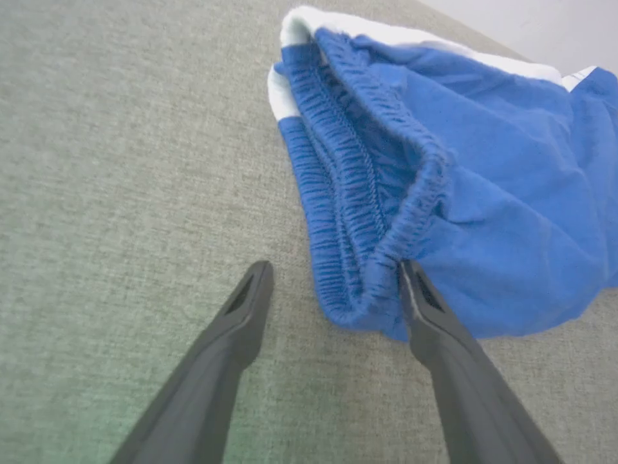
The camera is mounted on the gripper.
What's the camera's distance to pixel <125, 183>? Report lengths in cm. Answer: 11.1
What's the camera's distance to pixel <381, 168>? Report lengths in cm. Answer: 11.1
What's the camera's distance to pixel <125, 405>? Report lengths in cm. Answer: 9.1
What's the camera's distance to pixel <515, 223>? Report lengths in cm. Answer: 10.2
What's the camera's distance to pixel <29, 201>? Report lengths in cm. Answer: 10.3
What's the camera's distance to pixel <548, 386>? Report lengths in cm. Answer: 12.2
